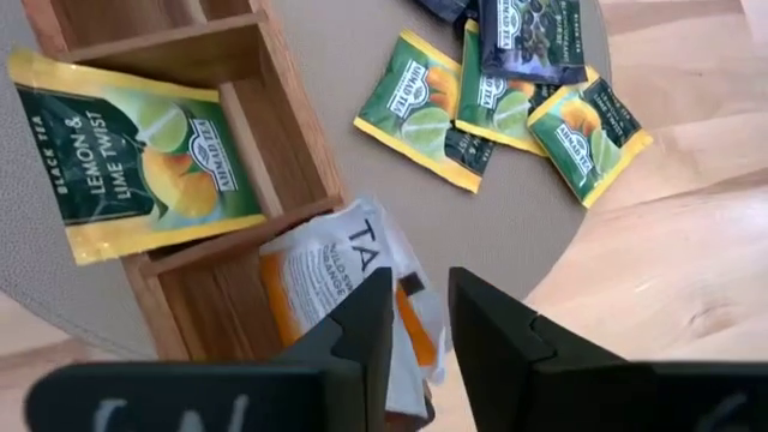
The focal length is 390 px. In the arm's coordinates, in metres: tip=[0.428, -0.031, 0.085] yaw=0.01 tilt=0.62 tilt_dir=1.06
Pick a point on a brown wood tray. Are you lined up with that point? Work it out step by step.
Brown wood tray: pixel (228, 72)
Going straight down, the gripper lands at: (417, 287)
Offset right in the picture ≈ -0.060 m
Offset up in the picture ≈ 0.092 m
Picture right, in the arm's axes = (cos(yaw), sin(yaw)) = (cos(0.01), sin(0.01)) = (1.000, 0.010)
Picture up, in the arm's axes = (-sin(yaw), cos(yaw)) = (-0.010, 1.000)
Move = offset right × picture right + offset up × picture up = -0.060 × (1.000, 0.010) + 0.092 × (-0.010, 1.000) = (-0.061, 0.091) m
Target = tip + move = (0.428, -0.031) + (-0.061, 0.091) = (0.367, 0.060) m
Length of the move = √((-0.061)² + 0.091²) = 0.110 m
Lined up (within 0.02 m)? 0.110 ≥ 0.02, so no
